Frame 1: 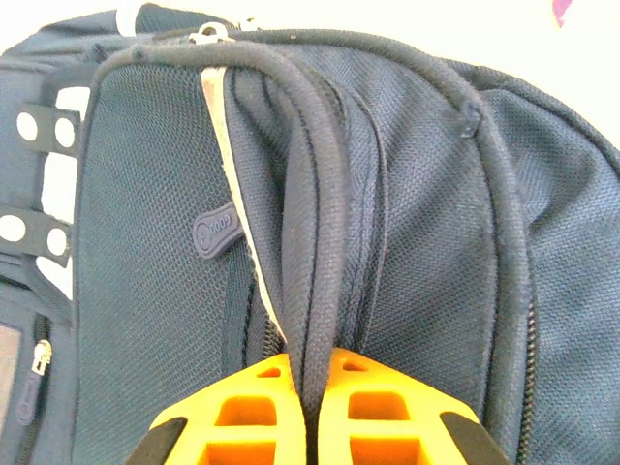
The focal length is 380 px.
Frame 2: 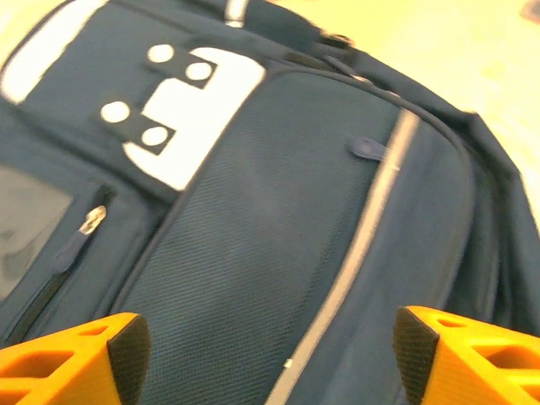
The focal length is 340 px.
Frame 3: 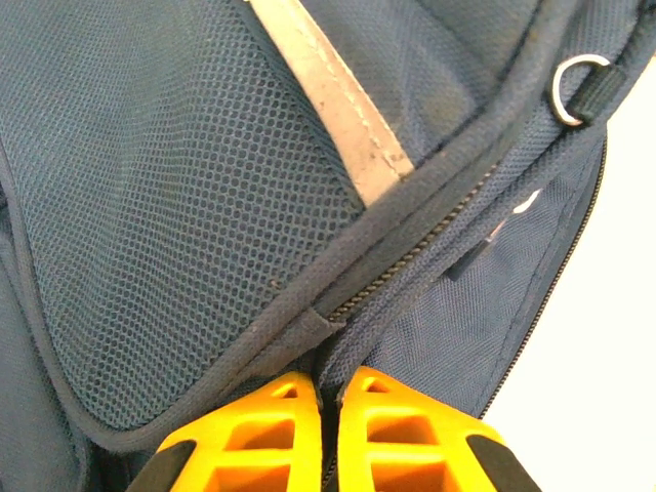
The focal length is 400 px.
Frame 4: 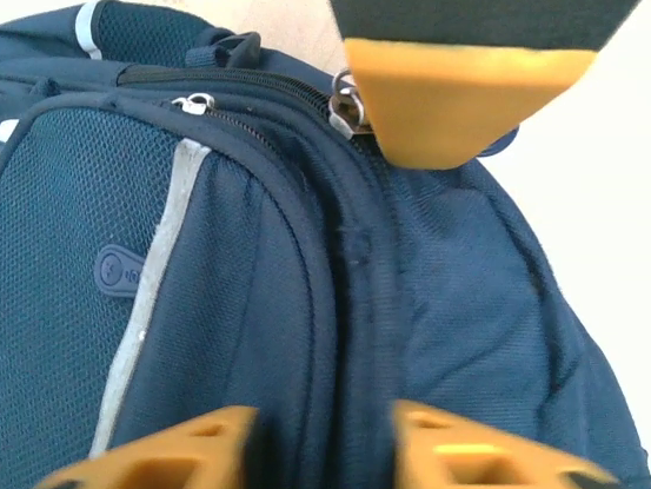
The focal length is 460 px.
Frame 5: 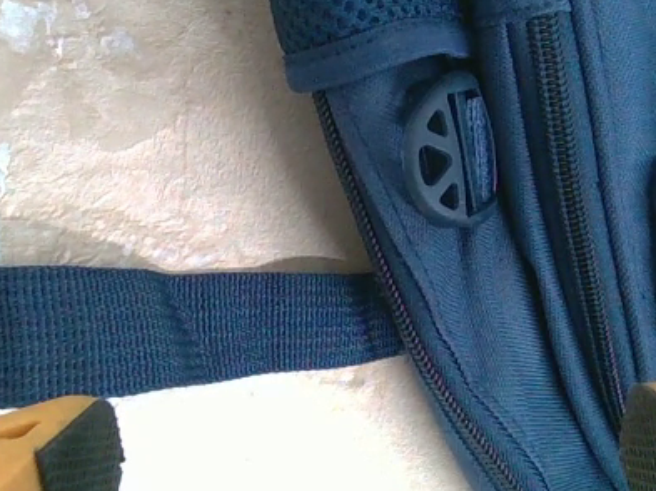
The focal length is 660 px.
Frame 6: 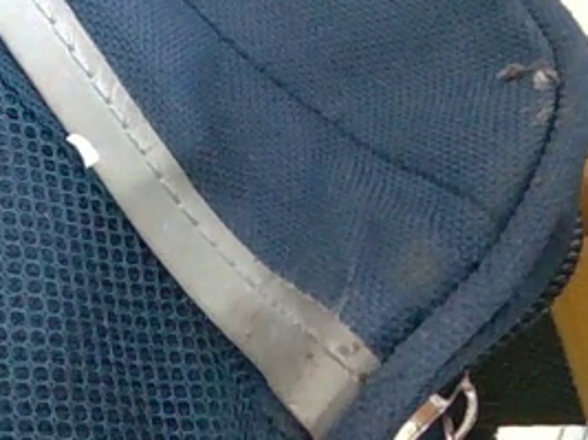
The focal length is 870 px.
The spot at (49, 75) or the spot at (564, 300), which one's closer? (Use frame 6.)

the spot at (564, 300)

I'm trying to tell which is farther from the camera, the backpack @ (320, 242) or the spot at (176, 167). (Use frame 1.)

the spot at (176, 167)

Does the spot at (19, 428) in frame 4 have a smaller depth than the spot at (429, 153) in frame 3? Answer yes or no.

no

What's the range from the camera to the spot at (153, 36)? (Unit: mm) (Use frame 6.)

about 134 mm

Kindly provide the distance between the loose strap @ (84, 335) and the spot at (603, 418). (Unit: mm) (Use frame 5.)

about 120 mm

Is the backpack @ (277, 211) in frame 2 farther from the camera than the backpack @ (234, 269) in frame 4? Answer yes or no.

yes

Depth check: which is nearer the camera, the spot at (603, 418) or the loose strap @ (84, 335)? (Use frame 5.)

the loose strap @ (84, 335)

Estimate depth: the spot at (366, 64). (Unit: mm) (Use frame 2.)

about 251 mm

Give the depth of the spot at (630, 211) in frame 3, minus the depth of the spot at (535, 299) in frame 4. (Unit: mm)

111 mm

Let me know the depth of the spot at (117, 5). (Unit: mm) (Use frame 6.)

about 135 mm

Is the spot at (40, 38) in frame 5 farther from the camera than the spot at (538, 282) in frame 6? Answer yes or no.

yes

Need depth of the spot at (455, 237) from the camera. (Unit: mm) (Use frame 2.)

about 199 mm

